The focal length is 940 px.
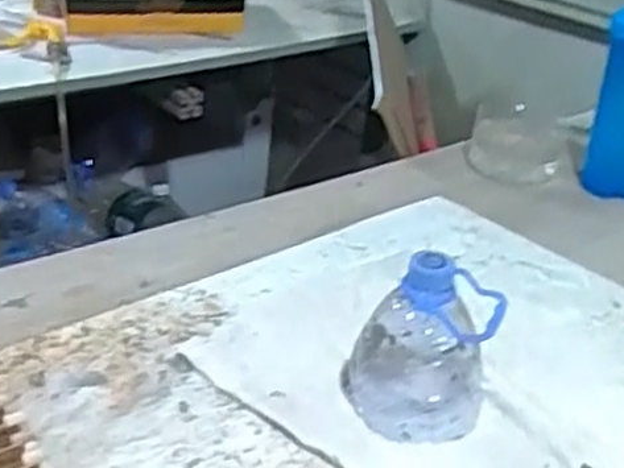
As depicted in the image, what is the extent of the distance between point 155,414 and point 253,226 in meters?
0.318

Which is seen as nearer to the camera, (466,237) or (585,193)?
(466,237)

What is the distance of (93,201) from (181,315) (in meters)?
1.221

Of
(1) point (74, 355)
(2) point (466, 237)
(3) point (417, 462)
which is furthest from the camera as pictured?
(2) point (466, 237)

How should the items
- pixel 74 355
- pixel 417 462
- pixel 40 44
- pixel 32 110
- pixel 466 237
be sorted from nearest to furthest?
pixel 417 462
pixel 74 355
pixel 466 237
pixel 40 44
pixel 32 110

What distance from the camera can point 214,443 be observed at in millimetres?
655

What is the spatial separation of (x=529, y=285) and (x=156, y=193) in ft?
3.633

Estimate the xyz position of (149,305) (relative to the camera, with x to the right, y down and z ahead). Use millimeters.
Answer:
(-140, 62, 803)

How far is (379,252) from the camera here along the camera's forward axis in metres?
0.900

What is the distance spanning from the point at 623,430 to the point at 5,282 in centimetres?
51.9

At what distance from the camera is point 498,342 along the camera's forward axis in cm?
78.8

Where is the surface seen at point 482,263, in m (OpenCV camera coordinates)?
(0.162, 0.028, 0.916)

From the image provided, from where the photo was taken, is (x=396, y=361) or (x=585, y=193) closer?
(x=396, y=361)

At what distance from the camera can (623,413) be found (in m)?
0.701

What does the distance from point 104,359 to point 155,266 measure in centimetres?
14.8

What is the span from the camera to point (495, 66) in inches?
62.64

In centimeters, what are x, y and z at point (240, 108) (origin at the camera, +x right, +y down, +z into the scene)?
(-14.7, -25.8, 192.6)

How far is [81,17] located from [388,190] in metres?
0.743

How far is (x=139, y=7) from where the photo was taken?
1.559 meters

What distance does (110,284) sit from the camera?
0.829 metres

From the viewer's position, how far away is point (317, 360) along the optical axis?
745mm

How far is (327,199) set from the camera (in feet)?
3.361

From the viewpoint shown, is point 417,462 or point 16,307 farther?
point 16,307
